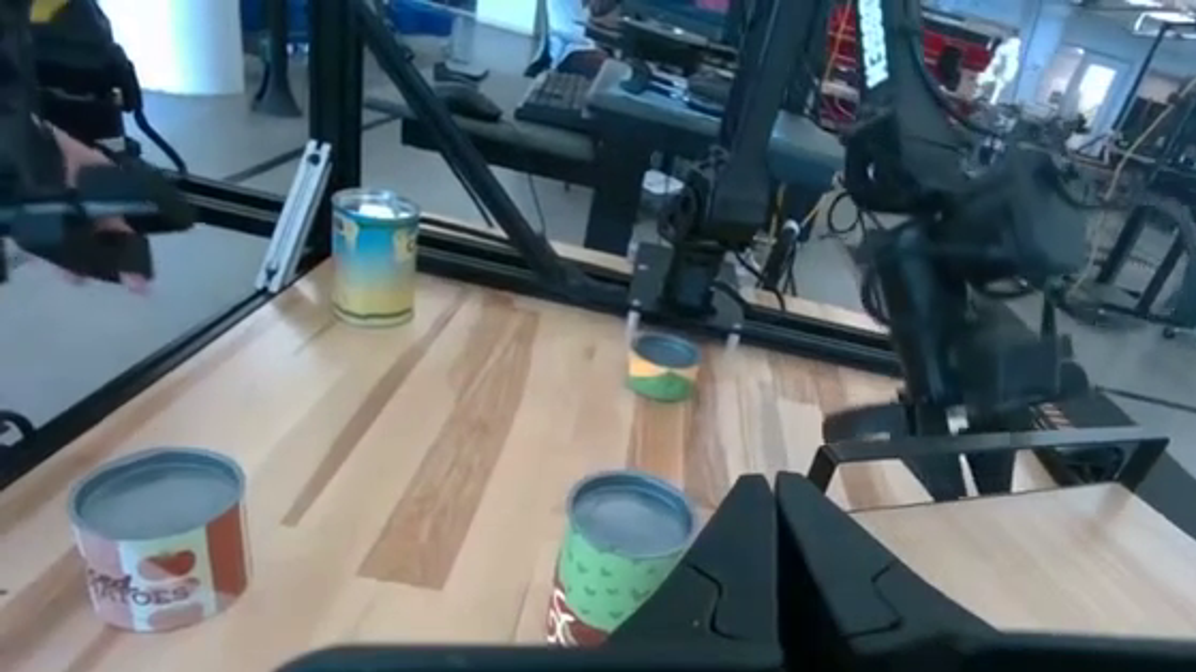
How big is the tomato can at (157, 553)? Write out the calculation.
True size ≈ 8.4 cm
Endpoints: (155, 448), (160, 630)
Size in pixels = √((160 − 155)² + (630 − 448)²) = 182 px
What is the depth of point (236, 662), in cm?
31.2
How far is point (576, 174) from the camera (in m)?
1.091
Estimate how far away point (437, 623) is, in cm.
35.5
